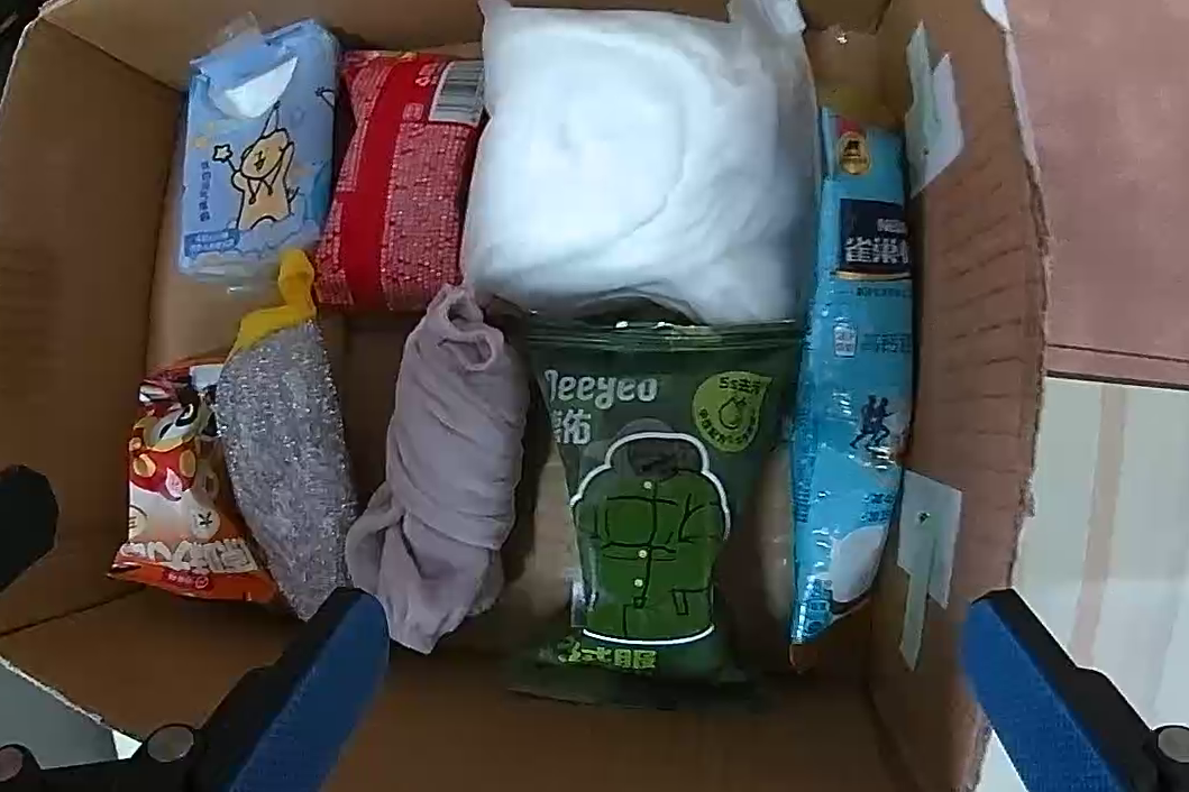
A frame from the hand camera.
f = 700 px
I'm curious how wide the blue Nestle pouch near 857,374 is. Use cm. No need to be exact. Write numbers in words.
Three centimetres

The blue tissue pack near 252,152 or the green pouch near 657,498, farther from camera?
The blue tissue pack

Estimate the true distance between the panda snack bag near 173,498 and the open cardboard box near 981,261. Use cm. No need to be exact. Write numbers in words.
Twenty-six centimetres

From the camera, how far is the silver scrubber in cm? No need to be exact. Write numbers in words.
Twenty centimetres

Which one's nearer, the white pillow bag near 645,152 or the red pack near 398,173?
The white pillow bag

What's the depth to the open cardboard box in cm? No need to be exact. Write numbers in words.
Fifteen centimetres

